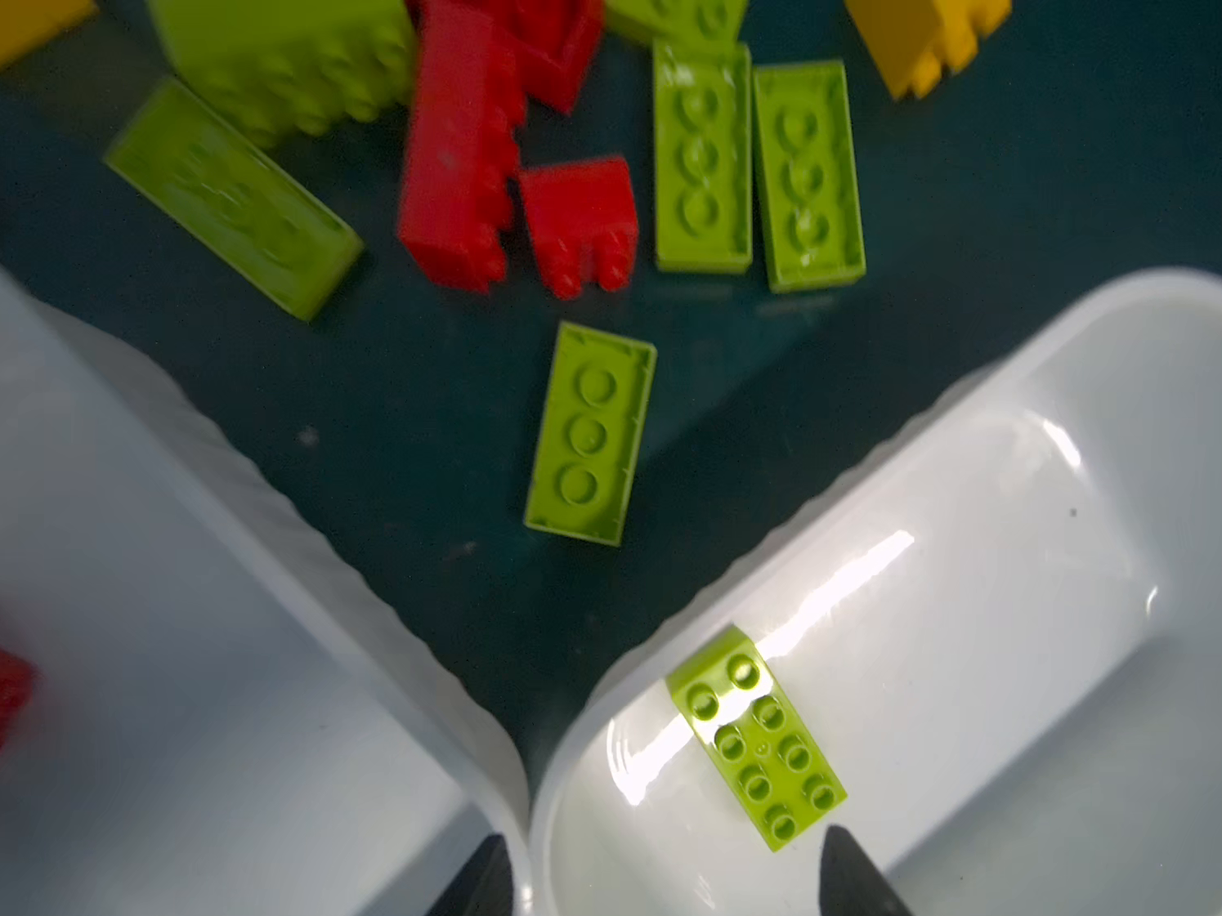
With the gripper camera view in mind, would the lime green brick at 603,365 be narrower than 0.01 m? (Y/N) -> N
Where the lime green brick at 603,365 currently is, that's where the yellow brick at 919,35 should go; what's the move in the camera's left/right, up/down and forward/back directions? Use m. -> 0.104 left, 0.101 down, 0.001 forward
